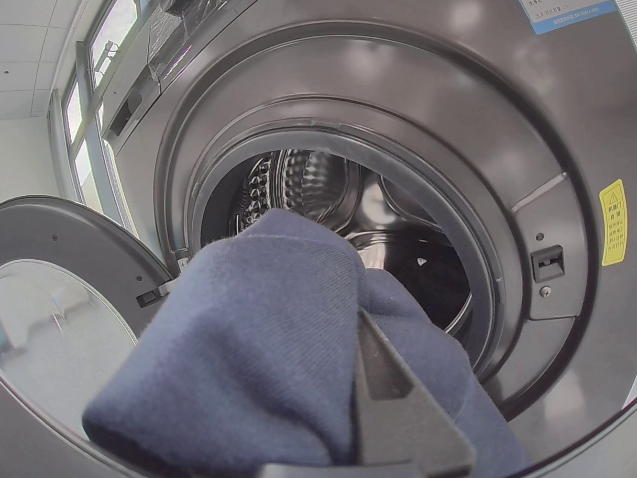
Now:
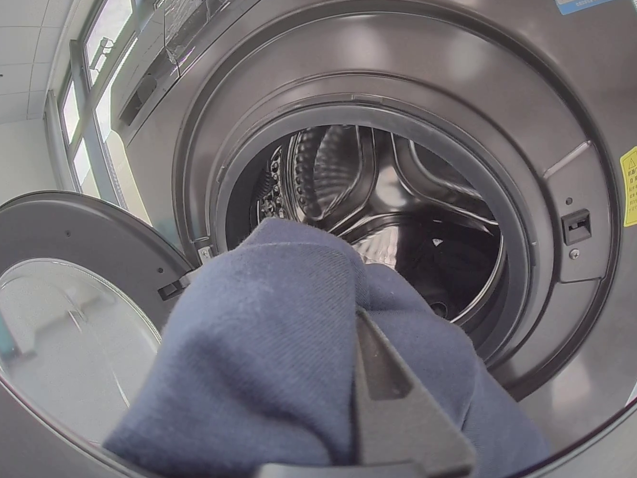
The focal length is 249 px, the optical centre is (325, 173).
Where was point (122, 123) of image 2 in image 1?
[112, 132]
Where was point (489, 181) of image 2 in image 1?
[451, 214]
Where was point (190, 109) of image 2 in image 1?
[170, 125]
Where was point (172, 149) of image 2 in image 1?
[155, 162]
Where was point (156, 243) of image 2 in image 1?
[136, 252]
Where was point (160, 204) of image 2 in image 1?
[144, 213]
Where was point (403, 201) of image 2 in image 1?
[389, 219]
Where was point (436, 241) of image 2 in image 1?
[420, 261]
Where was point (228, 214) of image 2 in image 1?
[203, 229]
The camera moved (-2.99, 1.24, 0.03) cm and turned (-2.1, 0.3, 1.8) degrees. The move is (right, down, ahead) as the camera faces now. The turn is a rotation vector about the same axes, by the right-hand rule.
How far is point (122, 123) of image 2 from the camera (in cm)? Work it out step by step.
Same point in image 1: (112, 132)
Lens distortion: too large to triangulate
Depth by eye ≈ 30.8 cm
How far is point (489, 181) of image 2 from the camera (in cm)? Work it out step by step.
Same point in image 1: (451, 214)
Lens distortion: too large to triangulate
Depth by eye ≈ 14.7 cm
